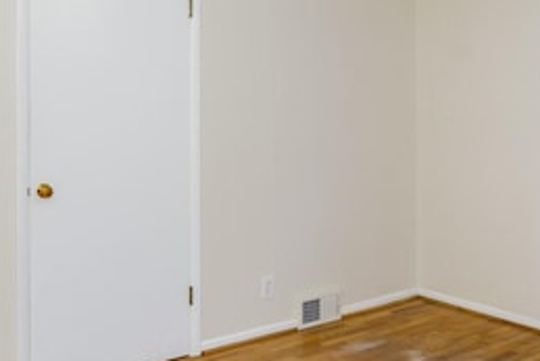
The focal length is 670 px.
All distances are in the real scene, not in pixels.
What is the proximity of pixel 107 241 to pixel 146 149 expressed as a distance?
0.49m

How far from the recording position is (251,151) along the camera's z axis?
3792 millimetres

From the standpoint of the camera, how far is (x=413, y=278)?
15.4ft

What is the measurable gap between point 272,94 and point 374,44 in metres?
0.90

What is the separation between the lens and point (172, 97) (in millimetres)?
3439

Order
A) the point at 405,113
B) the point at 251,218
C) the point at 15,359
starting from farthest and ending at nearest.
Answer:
the point at 405,113
the point at 251,218
the point at 15,359

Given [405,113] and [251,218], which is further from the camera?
[405,113]

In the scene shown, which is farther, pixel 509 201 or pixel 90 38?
pixel 509 201

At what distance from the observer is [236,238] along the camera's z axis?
12.4 ft

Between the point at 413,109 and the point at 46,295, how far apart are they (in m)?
2.67

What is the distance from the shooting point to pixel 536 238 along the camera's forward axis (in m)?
3.98

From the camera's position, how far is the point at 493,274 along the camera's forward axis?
4245mm

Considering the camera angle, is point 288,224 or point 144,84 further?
point 288,224

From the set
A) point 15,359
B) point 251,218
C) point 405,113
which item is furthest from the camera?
point 405,113

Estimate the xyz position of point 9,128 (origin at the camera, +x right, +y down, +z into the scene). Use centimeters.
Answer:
(-116, -24, 297)

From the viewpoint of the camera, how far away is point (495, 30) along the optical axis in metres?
4.06

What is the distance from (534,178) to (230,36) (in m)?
1.97

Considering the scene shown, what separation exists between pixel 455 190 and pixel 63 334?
2576 millimetres

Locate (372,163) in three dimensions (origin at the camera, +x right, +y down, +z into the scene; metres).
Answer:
(0.67, -0.12, 4.38)

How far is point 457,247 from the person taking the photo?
14.6 feet

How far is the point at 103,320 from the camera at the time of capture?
10.9ft

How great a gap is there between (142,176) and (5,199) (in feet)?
2.20

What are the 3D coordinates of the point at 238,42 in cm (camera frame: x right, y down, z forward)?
(-17, -77, 367)
